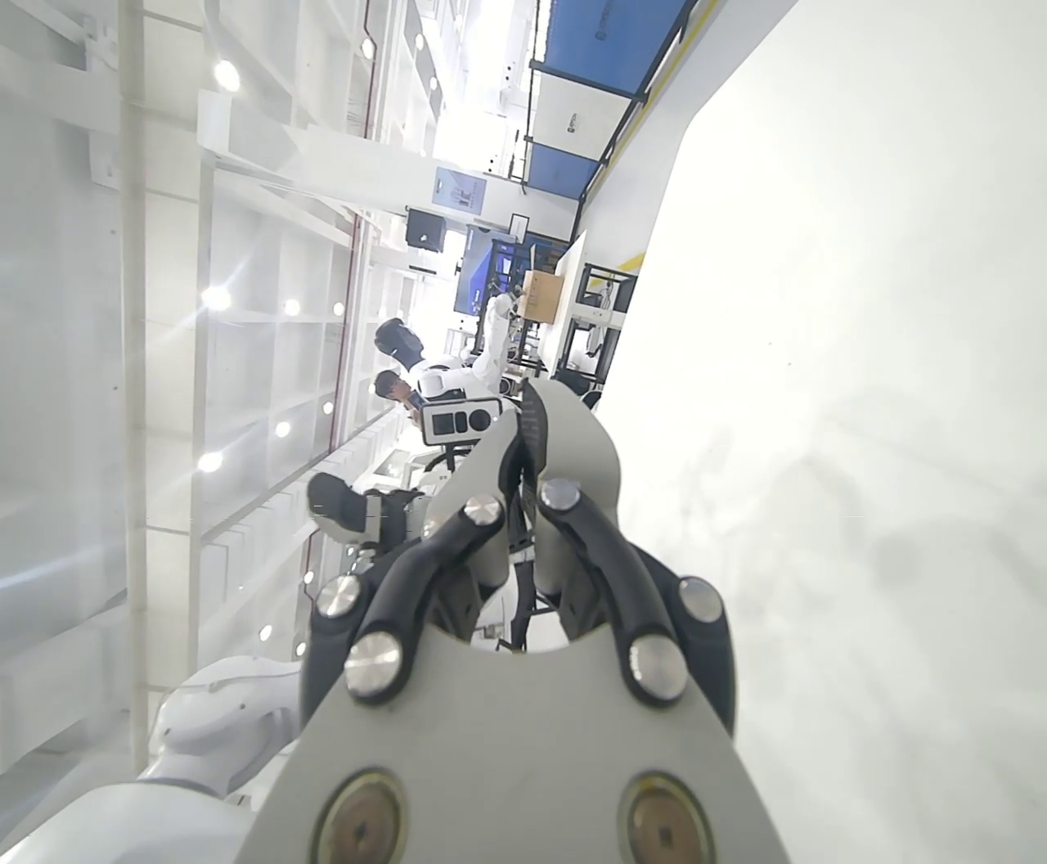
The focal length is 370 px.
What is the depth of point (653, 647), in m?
0.061
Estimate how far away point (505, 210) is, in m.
4.349
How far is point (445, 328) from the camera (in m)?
5.452
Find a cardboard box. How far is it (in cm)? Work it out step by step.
Pixel: (540, 301)
Edges: (535, 321), (546, 272)
Span in the image = sqrt((546 - 535)**2 + (321 - 272)**2) = 50 px
Real span ~ 23.4 cm
Distance = focal length * real span / span in the image = 370 * 23.4 / 50 = 173.2 cm
